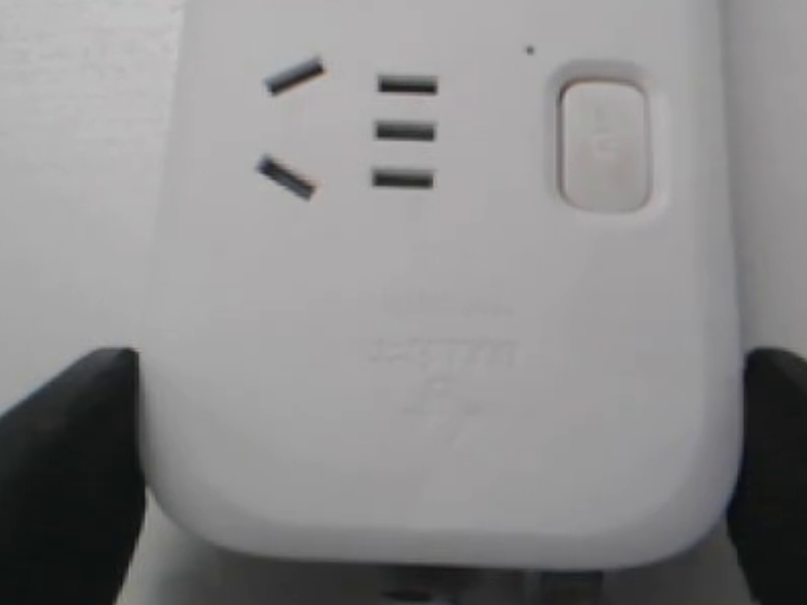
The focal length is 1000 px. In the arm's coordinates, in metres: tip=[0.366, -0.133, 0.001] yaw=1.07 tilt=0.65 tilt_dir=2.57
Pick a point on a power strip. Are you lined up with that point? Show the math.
Power strip: pixel (440, 201)
Where the gripper would land if lowered vertically: (449, 462)
Error right in the image ~ -0.002 m
Error up in the image ~ 0.029 m
Image right, in the arm's axes = (cos(yaw), sin(yaw)) = (cos(1.07), sin(1.07)) = (0.480, 0.877)
Image up, in the arm's axes = (-sin(yaw), cos(yaw)) = (-0.877, 0.480)
Move = error right * image right + error up * image up = -0.002 * (0.480, 0.877) + 0.029 * (-0.877, 0.480) = (-0.026, 0.012) m
Target = tip + move = (0.366, -0.133) + (-0.026, 0.012) = (0.340, -0.121) m
Distance to move = sqrt((-0.026)**2 + 0.012**2) = 0.029 m
Lined up (within 0.02 m)? 0.029 >= 0.02, so no
